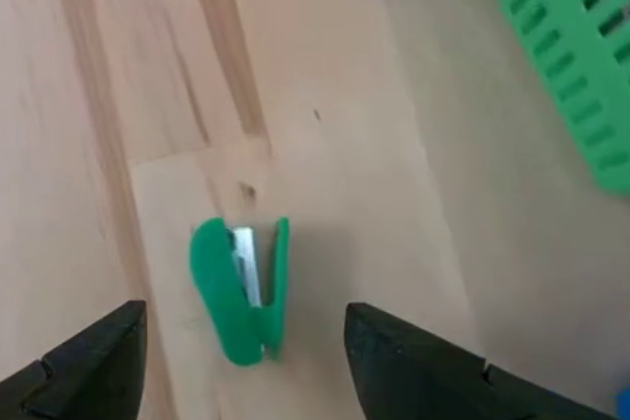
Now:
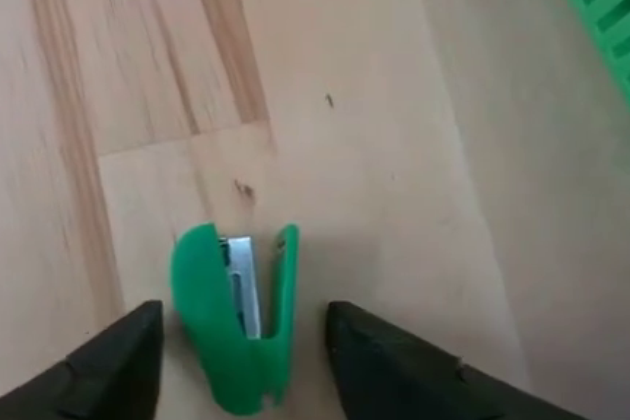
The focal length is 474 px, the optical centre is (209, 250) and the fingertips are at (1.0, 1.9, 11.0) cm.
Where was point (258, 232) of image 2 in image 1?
[258, 224]
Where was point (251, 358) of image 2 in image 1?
[252, 322]
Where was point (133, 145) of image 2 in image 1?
[157, 155]
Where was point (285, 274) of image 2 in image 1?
[278, 257]
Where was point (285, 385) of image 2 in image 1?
[279, 341]
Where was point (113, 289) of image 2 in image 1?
[142, 273]
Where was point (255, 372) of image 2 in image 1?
[256, 332]
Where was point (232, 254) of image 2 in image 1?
[237, 242]
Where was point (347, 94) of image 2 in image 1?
[330, 108]
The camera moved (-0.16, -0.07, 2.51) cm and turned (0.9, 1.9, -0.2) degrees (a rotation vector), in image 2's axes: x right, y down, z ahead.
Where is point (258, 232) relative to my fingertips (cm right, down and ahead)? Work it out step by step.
Same point in image 1: (258, 224)
Lens distortion: small
With the camera's turn undone = (258, 224) rotated by (-0.9, -1.9, 0.2) degrees = (242, 232)
Shift in x = 242 − 258 = -16 px
Pixels from centre = 242 − 209 = 33 px
Depth = (focal length × move right − pixels from centre × move ahead) / shift = (474 × (-0.16) − 33 × 2.51) / (-16) = (-75.84 − 82.83) / (-16) = -158.67 / (-16) = 9.9 cm
Right of the camera = (x − centre x) × depth / focal length = (258 − 209) × 9.9 / 474 = 1.0 cm
Down from the camera = (y − centre y) × depth / focal length = (232 − 250) × 9.9 / 474 = -0.4 cm
From the fingertips = (right, down, depth) − fingertips = (1.0, -0.4, 9.9) − (1.0, 1.9, 11.0) = (0.0, -2.3, -1.1) cm
Between the fingers? no
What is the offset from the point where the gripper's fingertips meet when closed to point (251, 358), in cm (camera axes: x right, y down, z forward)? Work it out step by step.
Same point in image 1: (252, 322)
Lens distortion: small
With the camera's turn undone = (252, 322) rotated by (-0.9, -1.9, 0.2) degrees = (236, 330)
Shift in y = 330 − 358 = -28 px
Pixels from centre = 330 − 250 = 80 px
Depth = (focal length × move down − pixels from centre × move ahead) / shift = (474 × (-0.07) − 80 × 2.51) / (-28) = (-33.18 − 200.8) / (-28) = -233.98 / (-28) = 8.4 cm
Right of the camera = (x − centre x) × depth / focal length = (251 − 209) × 8.4 / 474 = 0.7 cm
Down from the camera = (y − centre y) × depth / focal length = (358 − 250) × 8.4 / 474 = 1.9 cm
From the fingertips = (right, down, depth) − fingertips = (0.7, 1.9, 8.4) − (1.0, 1.9, 11.0) = (-0.3, 0.0, -2.6) cm
Between the fingers? yes
